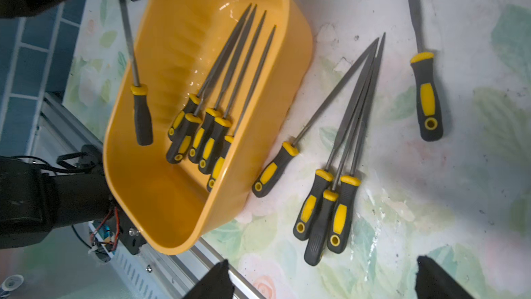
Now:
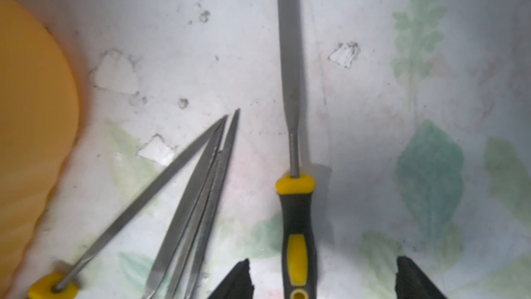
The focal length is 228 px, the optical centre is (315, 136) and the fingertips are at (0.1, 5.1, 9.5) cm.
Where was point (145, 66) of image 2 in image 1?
[338, 25]
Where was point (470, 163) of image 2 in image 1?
out of view
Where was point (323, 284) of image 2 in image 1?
[446, 132]
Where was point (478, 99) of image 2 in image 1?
out of view
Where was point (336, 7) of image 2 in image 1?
out of view
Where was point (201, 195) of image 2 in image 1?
[366, 81]
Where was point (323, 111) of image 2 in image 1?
[434, 20]
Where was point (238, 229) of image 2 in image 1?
[386, 102]
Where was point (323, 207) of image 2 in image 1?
[440, 77]
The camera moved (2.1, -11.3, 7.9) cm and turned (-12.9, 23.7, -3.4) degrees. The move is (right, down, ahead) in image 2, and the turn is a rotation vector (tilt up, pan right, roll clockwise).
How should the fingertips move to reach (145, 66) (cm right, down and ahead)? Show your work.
In image 1: (338, 25)
Lens distortion: small, but non-square pixels can throw off triangulation
Estimated depth ≈ 9.9 cm
Right of the camera = (x - centre x) · depth / focal length = (145 - 315) · 9.9 / 228 = -7.4 cm
Down from the camera = (y - centre y) · depth / focal length = (66 - 136) · 9.9 / 228 = -3.0 cm
Offset = (right, down, depth) - fingertips = (-7.4, -3.0, 9.9) - (0.1, 5.1, 9.5) = (-7.5, -8.1, 0.4) cm
Is that point where the fingertips would close? no
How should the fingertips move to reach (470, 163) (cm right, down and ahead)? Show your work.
In image 1: out of view, so can't triangulate
Estimated depth ≈ 10.6 cm
Right of the camera = (x - centre x) · depth / focal length = (470 - 315) · 10.6 / 228 = 7.2 cm
Down from the camera = (y - centre y) · depth / focal length = (163 - 136) · 10.6 / 228 = 1.3 cm
Offset = (right, down, depth) - fingertips = (7.2, 1.3, 10.6) - (0.1, 5.1, 9.5) = (7.1, -3.8, 1.1) cm
Is that point where the fingertips would close? no
